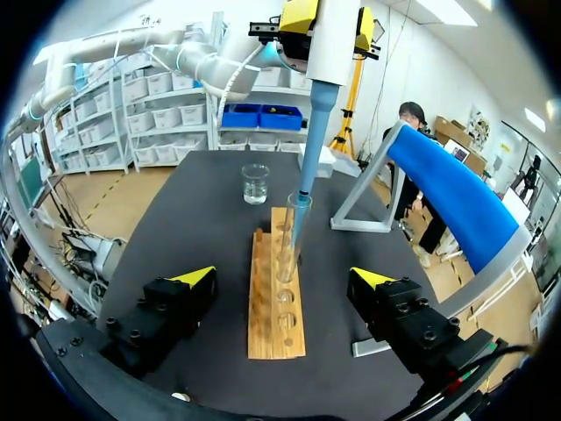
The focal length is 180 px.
The camera is separated from pixel (277, 112) by 73.7 inches.
The camera is separated from the rack at (276, 307) by 7.5 inches.
The camera is separated from the test tube at (288, 254) by 7.2 inches.
The camera is separated from pixel (301, 130) by 70.4 inches.
The camera is separated from pixel (243, 109) by 73.8 inches.
The camera is separated from pixel (366, 197) by 21.1 inches.
Pixel (410, 146) lies at roughly 9.2 inches from the camera.
